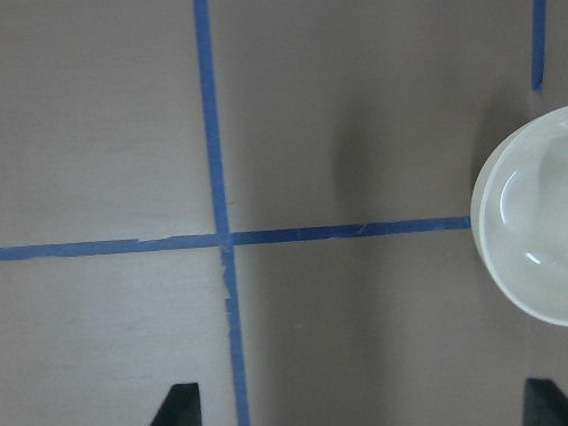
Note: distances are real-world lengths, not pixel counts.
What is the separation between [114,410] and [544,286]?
35.9cm

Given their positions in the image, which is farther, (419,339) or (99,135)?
(419,339)

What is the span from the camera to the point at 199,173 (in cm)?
39.9

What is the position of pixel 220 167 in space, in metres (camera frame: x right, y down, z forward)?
(-0.046, -0.034, 0.398)

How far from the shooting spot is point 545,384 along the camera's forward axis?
5.20 inches

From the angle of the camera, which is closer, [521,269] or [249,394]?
[521,269]

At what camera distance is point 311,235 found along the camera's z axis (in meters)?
0.412

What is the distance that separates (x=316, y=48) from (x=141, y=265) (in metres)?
0.209

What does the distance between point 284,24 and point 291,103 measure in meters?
0.055

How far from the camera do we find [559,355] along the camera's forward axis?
0.441 meters

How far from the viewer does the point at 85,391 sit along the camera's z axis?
443mm

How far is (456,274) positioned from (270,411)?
0.629 feet

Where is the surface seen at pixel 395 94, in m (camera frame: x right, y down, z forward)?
(0.082, -0.087, 0.382)

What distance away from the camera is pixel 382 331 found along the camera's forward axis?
0.433 metres

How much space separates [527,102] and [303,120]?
169 millimetres

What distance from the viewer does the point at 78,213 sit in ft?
1.334

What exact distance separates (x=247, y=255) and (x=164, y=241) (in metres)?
0.063

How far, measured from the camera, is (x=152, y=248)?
413 mm

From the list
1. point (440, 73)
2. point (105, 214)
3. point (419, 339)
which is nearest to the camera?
point (440, 73)

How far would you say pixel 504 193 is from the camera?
40.2 cm

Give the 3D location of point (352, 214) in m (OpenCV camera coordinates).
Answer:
(0.053, 0.001, 0.407)

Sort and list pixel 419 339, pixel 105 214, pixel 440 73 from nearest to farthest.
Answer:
pixel 440 73
pixel 105 214
pixel 419 339

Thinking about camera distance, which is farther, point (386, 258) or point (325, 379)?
point (325, 379)
